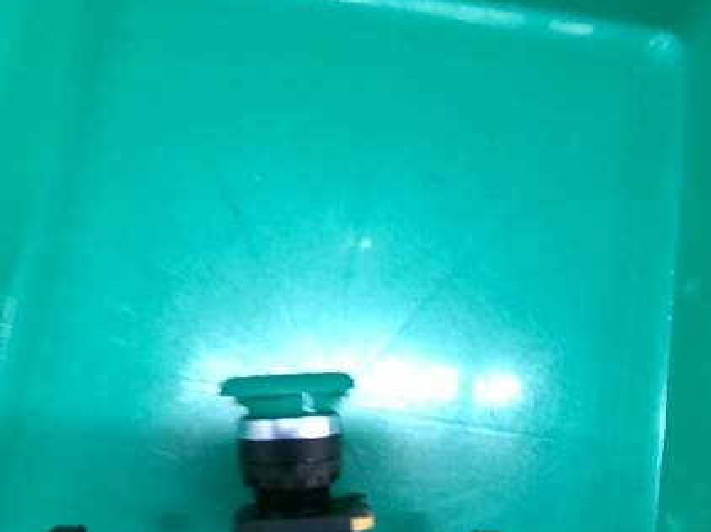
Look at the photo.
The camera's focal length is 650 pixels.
Measured from the camera, the spot at pixel x=246, y=17 is 23.2 centimetres away.
Measured from the camera, the spot at pixel x=91, y=280 is 20.7 centimetres away.
Measured from the camera, the spot at pixel x=253, y=15 is 23.3 centimetres away.
Measured from the camera, the spot at pixel x=705, y=7 is 23.0 centimetres away.
Measured from the camera, the spot at pixel x=12, y=251 is 20.3 centimetres away.
Measured from the camera, the spot at pixel x=113, y=502 is 19.1 centimetres away.
